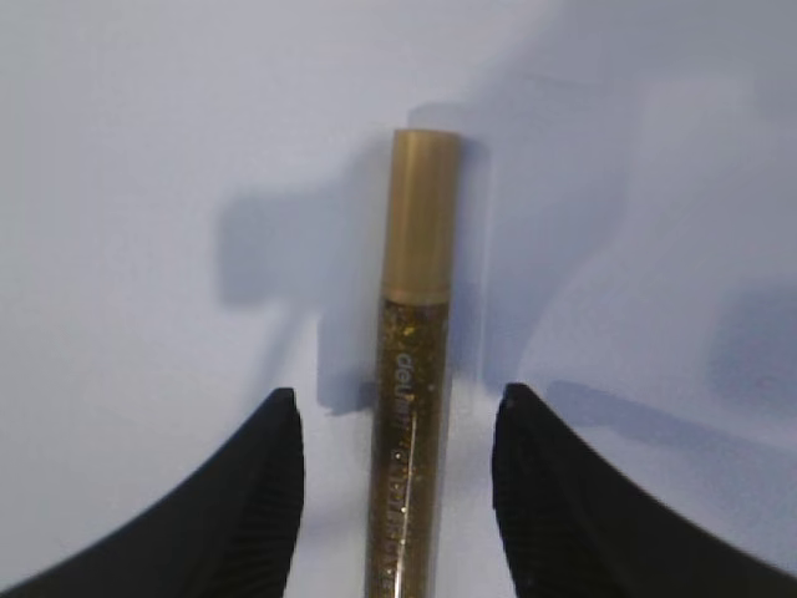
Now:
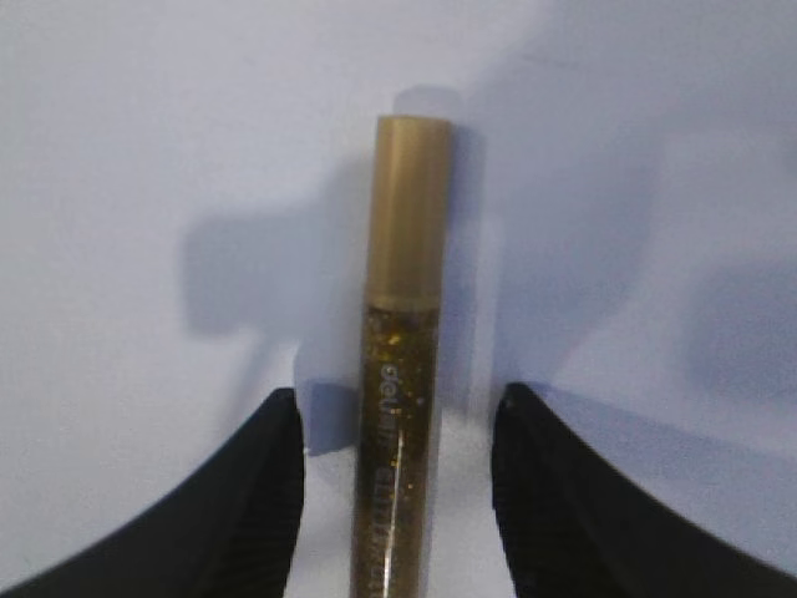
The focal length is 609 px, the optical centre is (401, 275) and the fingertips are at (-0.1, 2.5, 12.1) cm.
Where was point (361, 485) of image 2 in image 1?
[377, 466]
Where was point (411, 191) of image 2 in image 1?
[424, 196]
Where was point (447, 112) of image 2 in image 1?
[456, 125]
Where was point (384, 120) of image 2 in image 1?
[399, 133]
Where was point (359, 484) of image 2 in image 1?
[375, 464]
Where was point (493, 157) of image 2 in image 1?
[497, 167]
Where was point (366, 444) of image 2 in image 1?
[382, 426]
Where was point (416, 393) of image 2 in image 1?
[428, 380]
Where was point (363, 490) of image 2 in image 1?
[378, 471]
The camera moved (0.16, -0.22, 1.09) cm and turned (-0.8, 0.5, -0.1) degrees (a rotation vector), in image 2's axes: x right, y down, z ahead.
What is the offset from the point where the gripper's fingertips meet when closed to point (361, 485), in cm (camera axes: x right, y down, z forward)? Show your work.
In image 1: (377, 466)
Lens distortion: small
Without the rotation = (377, 466) rotated by (0.8, -0.5, 0.1) degrees = (371, 457)
Disparity in y = 457 - 485 = -28 px
Pixels from centre = 457 - 275 = 182 px
Depth = (focal length × move down - pixels from centre × move ahead) / disparity = (609 × (-0.22) - 182 × 1.09) / (-28) = (-133.98 - 198.38) / (-28) = -332.36 / (-28) = 11.9 cm
Right of the camera = (x - centre x) × depth / focal length = (361 - 401) × 11.9 / 609 = -0.8 cm
Down from the camera = (y - centre y) × depth / focal length = (485 - 275) × 11.9 / 609 = 4.1 cm
Offset = (right, down, depth) - fingertips = (-0.8, 4.1, 11.9) - (-0.1, 2.5, 12.1) = (-0.7, 1.6, -0.2) cm
Between the fingers? maybe
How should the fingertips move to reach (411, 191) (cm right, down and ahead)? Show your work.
In image 1: (424, 196)
Lens distortion: small
Without the rotation = (424, 196) rotated by (0.8, -0.5, 0.1) degrees = (419, 187)
Disparity in x = 419 - 411 = 8 px, too small to triangulate
Depth ≈ 10.2 cm
Right of the camera = (x - centre x) × depth / focal length = (411 - 401) × 10.2 / 609 = 0.2 cm
Down from the camera = (y - centre y) × depth / focal length = (191 - 275) × 10.2 / 609 = -1.4 cm
Offset = (right, down, depth) - fingertips = (0.2, -1.4, 10.2) - (-0.1, 2.5, 12.1) = (0.3, -3.9, -1.9) cm
Between the fingers? no
